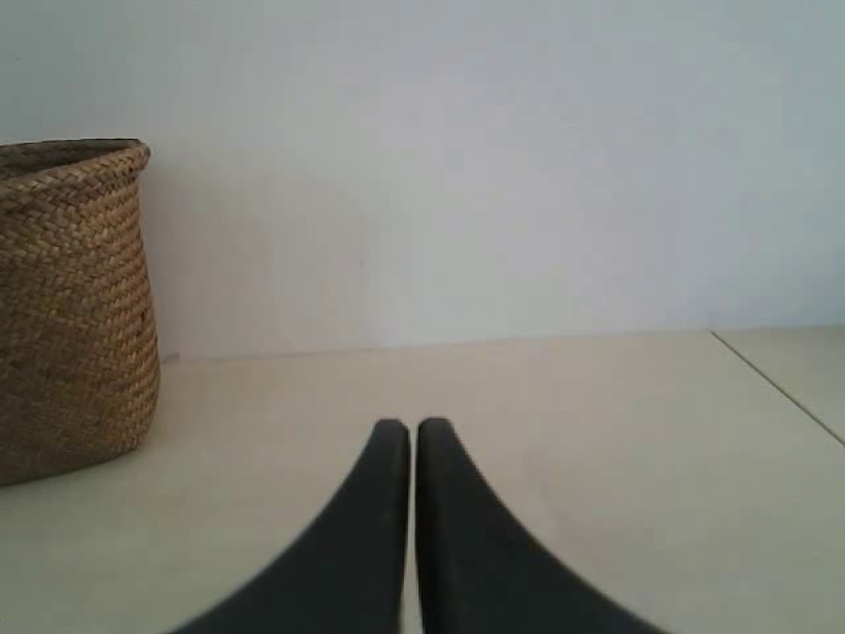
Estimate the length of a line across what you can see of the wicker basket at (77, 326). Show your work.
Actual size: about 29.4 cm
Opposite edges: (79, 140), (79, 466)
Size in the image = 466 - 140 = 326 px
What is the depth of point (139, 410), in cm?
54.2
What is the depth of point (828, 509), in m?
0.452
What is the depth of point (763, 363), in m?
0.656
